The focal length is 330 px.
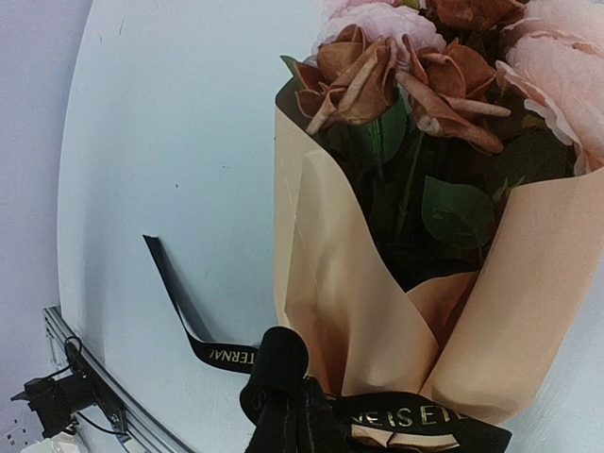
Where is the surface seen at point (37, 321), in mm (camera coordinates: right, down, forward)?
(-506, 185, 481)

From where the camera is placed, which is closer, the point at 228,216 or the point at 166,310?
the point at 228,216

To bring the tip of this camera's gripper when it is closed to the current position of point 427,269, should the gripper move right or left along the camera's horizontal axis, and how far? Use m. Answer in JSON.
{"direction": "right", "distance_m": 0.057}

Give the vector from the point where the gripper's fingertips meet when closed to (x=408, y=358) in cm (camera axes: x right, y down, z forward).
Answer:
(4.9, 0.9, 4.0)

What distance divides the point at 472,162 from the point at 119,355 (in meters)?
0.480

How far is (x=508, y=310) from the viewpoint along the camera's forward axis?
105 millimetres

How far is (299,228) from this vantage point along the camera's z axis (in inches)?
5.69

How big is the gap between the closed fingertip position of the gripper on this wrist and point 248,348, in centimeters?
18.4

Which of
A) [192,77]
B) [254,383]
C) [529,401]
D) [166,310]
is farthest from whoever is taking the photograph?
[166,310]

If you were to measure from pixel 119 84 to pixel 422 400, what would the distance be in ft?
1.424

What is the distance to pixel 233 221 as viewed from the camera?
26.0cm

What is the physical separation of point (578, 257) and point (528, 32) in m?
0.100

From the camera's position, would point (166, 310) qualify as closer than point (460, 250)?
No

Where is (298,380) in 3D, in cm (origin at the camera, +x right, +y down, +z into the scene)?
(0.1, 4.2, 8.2)

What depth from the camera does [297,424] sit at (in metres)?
0.069

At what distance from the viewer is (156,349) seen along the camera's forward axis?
34.3 cm

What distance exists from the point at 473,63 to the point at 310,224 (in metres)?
0.096

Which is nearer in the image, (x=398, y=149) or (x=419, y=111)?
(x=419, y=111)

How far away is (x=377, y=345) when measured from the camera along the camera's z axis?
13.4 cm

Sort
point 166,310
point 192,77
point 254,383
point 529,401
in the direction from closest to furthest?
point 254,383
point 529,401
point 192,77
point 166,310

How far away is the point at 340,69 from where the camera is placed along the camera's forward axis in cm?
11.7

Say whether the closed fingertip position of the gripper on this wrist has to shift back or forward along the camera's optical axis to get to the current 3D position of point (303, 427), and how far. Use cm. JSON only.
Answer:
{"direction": "back", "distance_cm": 2.8}

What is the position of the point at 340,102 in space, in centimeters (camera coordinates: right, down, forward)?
(1.7, -4.7, 11.5)

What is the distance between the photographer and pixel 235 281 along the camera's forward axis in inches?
10.45

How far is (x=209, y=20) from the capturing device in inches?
10.07

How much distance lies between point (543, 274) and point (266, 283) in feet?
0.636

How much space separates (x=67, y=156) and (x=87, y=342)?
0.317m
